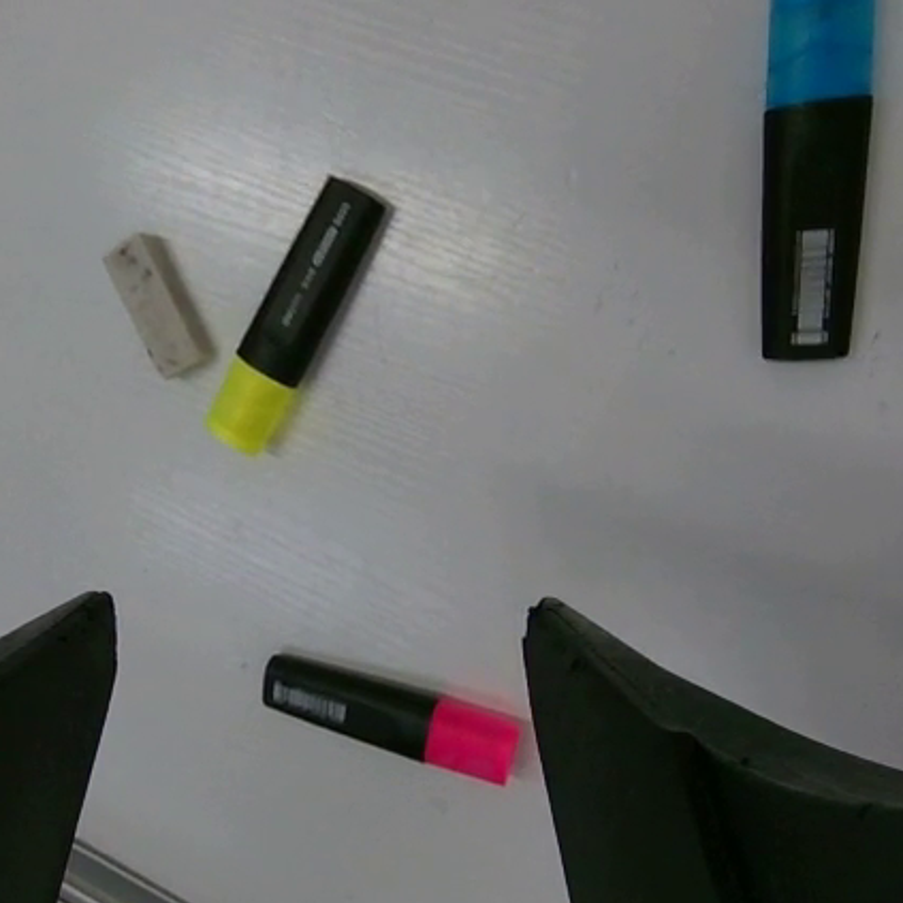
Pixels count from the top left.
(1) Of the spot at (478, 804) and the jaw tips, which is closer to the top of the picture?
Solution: the jaw tips
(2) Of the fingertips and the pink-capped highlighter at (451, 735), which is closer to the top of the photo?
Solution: the fingertips
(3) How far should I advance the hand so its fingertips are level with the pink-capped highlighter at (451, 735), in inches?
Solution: 2.2 in
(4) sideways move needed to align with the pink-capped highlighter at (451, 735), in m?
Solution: 0.044 m right
